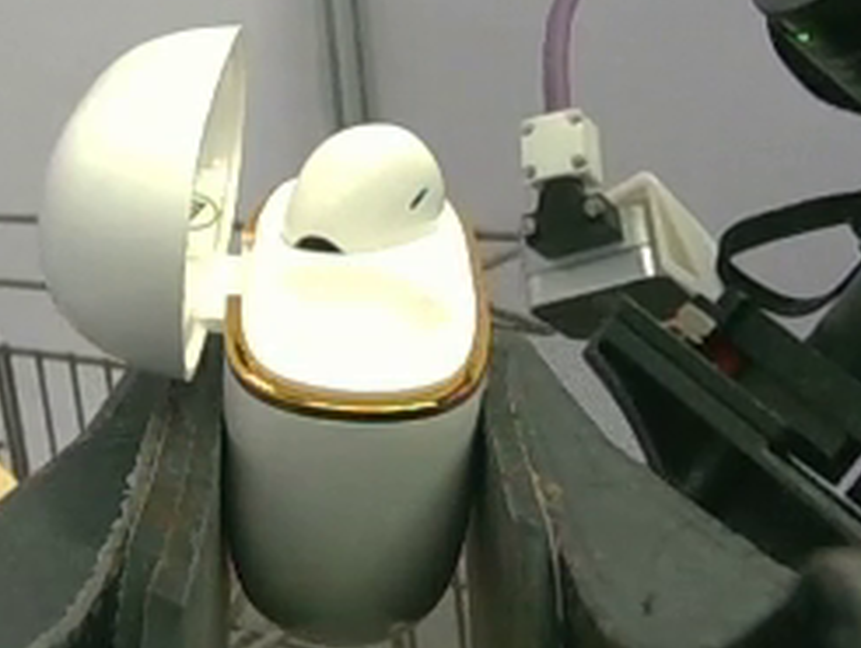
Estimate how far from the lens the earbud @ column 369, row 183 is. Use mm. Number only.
131
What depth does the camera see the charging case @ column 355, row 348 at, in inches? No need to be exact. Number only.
4
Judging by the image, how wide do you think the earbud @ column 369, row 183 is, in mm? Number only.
15
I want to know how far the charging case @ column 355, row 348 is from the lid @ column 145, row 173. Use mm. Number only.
23
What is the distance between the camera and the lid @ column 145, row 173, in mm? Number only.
107
